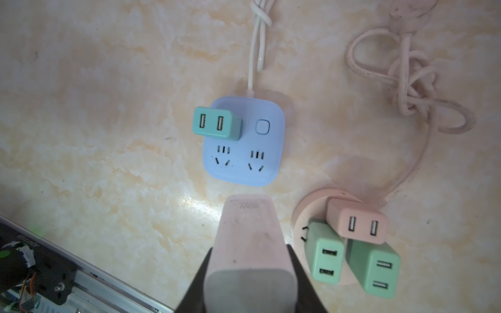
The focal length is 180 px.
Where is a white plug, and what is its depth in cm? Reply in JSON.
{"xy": [249, 238], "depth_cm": 7.3}
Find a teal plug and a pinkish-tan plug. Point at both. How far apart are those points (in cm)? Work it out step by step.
Teal plug: pixel (215, 123), depth ≈ 16.8 cm
Pinkish-tan plug: pixel (357, 221), depth ≈ 15.5 cm
Gap across the image ≈ 15.3 cm
Depth gap = 16.8 - 15.5 = 1.3 cm
Distance = sqrt(gap across the image^2 + depth gap^2) = sqrt(15.3^2 + 1.3^2) = 15.4 cm
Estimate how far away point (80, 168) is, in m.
0.287
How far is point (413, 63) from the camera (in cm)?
19.9
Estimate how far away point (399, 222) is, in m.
0.217
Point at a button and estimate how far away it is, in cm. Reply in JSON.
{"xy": [262, 126], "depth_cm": 20.7}
